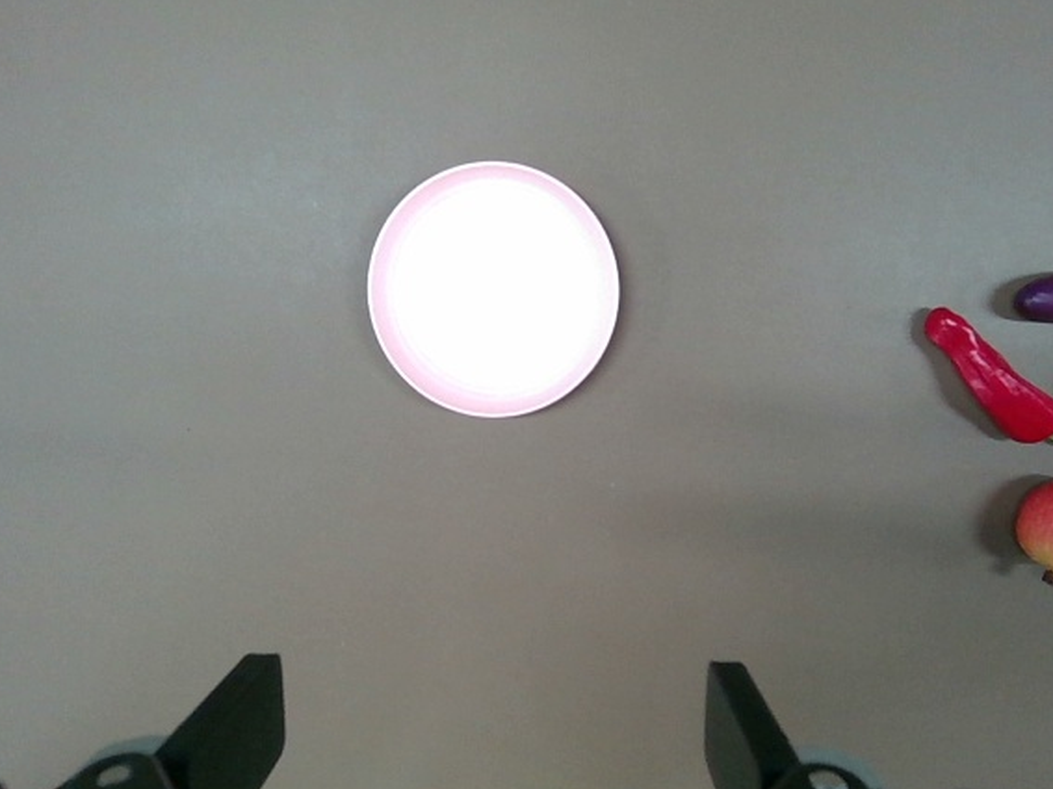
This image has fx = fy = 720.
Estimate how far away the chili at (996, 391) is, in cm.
54.0
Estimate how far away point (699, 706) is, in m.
0.649
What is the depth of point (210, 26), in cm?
56.5
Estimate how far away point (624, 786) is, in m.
0.667
